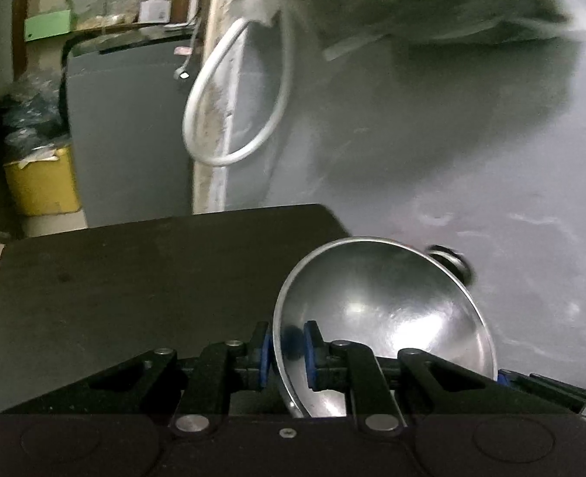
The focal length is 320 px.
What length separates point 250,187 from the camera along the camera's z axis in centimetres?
74.0

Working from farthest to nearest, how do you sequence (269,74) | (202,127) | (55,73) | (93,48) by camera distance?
(55,73), (93,48), (202,127), (269,74)

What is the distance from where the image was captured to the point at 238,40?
50.8 centimetres

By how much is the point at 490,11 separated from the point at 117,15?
5.934ft

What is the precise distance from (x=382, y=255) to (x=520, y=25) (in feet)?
0.67

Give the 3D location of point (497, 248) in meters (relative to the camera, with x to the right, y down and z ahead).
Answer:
(0.194, 0.007, 0.262)

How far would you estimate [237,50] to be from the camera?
1.707ft

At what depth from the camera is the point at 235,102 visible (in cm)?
58.9

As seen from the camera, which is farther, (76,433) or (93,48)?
(93,48)

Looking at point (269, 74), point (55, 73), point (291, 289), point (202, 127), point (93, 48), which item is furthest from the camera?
point (55, 73)

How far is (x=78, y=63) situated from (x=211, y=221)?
70.9 centimetres

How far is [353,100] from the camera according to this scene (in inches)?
16.56

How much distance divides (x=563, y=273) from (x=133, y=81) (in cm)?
100.8

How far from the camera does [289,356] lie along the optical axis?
0.14 meters

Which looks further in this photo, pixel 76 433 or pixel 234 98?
pixel 234 98

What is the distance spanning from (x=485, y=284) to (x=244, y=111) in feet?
1.73

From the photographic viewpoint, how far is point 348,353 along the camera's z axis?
9.7 centimetres

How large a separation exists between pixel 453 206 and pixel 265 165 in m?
0.48

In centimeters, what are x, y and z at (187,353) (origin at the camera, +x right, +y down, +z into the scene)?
(-9.6, 10.5, 27.1)

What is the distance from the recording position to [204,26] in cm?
53.3

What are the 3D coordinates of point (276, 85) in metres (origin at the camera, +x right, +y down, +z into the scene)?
(-0.032, -0.297, 0.581)

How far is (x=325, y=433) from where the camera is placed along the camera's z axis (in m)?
0.06
